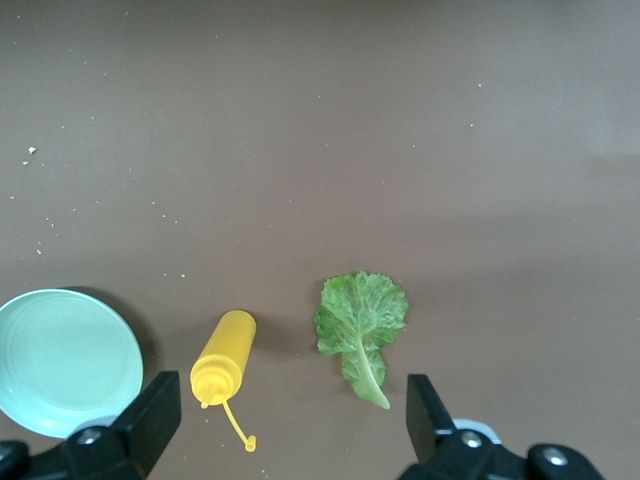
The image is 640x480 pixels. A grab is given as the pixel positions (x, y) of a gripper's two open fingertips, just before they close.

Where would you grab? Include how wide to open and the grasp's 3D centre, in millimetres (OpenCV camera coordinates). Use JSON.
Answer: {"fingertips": [[188, 401], [248, 367]], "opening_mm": 67, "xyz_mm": [-96, 132, 355]}

